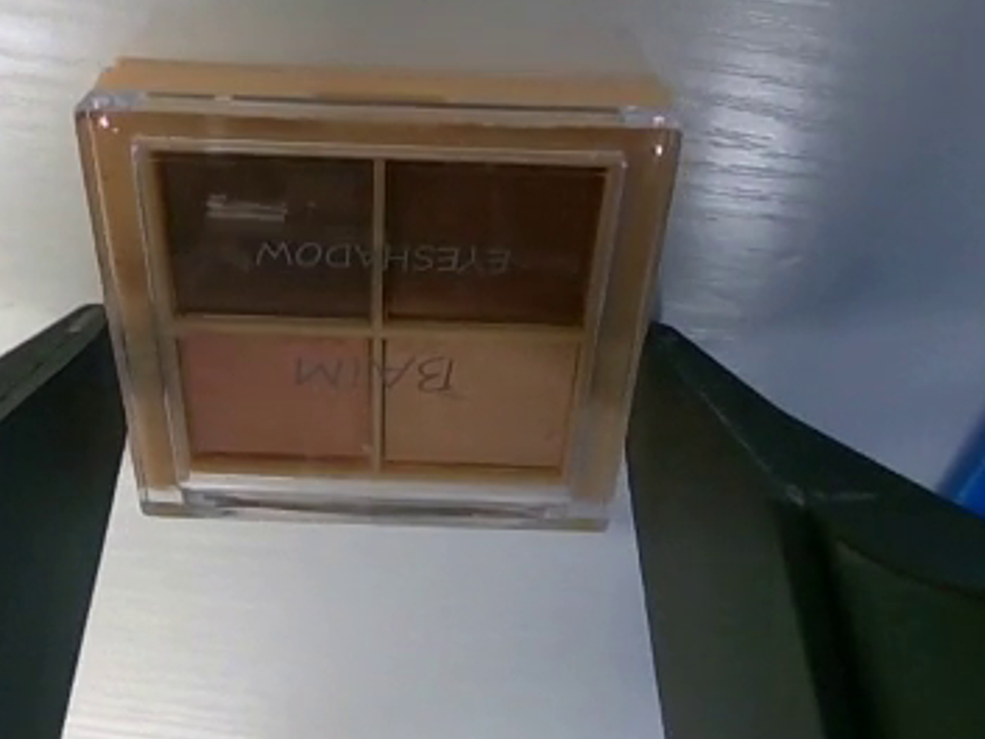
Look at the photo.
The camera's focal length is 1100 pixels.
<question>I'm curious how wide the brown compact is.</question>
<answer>6.6 cm</answer>
